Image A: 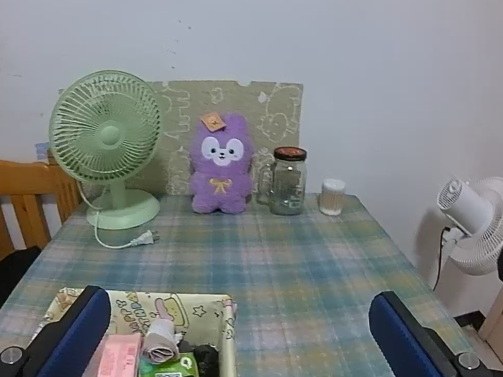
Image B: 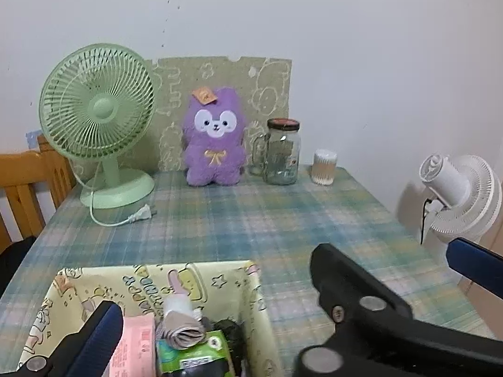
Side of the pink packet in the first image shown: left.
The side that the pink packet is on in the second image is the left.
